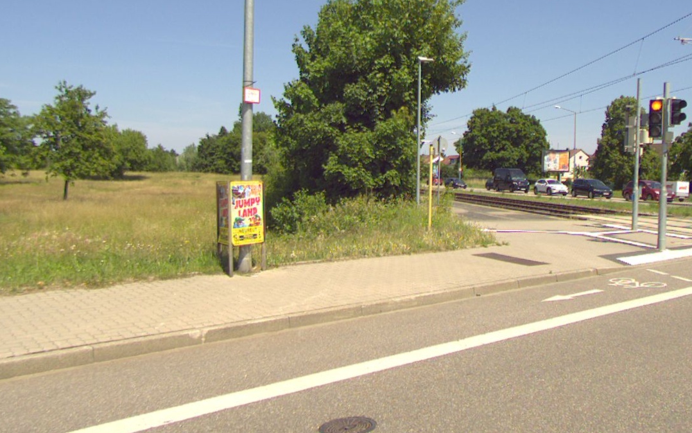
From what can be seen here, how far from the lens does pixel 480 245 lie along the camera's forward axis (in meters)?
12.4

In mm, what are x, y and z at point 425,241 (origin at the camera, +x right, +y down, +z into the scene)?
(1480, 442, 11870)

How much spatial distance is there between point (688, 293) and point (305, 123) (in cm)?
1695

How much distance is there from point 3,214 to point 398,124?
19685 millimetres

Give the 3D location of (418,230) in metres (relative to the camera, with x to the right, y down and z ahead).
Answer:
(1.45, 0.27, 12.73)

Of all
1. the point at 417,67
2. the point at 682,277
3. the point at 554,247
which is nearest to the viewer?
the point at 682,277

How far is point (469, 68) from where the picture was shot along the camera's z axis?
87.5 feet

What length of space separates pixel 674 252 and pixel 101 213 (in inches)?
1059

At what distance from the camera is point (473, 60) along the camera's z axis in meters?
26.5

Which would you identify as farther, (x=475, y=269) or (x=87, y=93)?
(x=87, y=93)

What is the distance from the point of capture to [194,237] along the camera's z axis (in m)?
9.50

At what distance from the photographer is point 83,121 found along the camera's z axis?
43.0m

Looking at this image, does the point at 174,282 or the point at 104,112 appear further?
the point at 104,112

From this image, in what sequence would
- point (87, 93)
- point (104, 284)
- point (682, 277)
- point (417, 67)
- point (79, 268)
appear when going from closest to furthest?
point (104, 284), point (79, 268), point (682, 277), point (417, 67), point (87, 93)

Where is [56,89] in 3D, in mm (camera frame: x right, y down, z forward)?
(-20108, -8459, 43615)

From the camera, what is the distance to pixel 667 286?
30.4 feet

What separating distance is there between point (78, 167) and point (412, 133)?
27.7m

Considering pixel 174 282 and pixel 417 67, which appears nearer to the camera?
pixel 174 282

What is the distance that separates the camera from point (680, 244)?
48.7 ft

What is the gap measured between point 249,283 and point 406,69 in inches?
636

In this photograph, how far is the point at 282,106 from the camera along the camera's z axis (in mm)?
28795

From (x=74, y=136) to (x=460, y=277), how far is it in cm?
3944

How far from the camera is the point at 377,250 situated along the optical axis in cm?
1094
